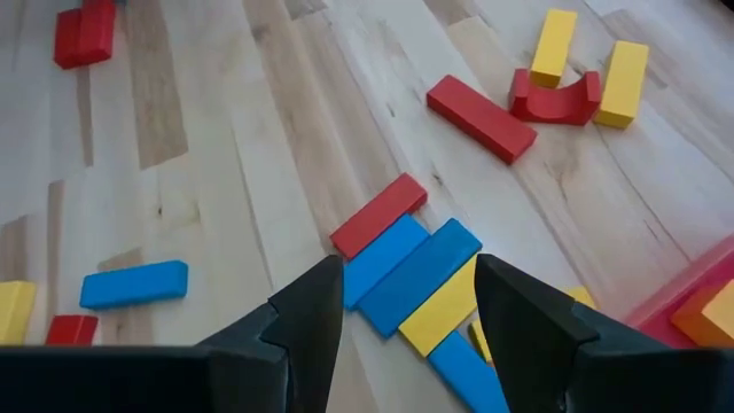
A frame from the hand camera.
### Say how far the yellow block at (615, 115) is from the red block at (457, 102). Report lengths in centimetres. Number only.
11.9

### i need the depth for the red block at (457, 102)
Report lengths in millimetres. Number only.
304

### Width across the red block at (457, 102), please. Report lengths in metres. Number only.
0.031

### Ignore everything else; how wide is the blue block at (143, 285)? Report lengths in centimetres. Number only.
2.7

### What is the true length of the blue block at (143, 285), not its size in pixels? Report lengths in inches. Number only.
3.0

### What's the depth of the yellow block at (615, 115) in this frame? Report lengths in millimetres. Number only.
282

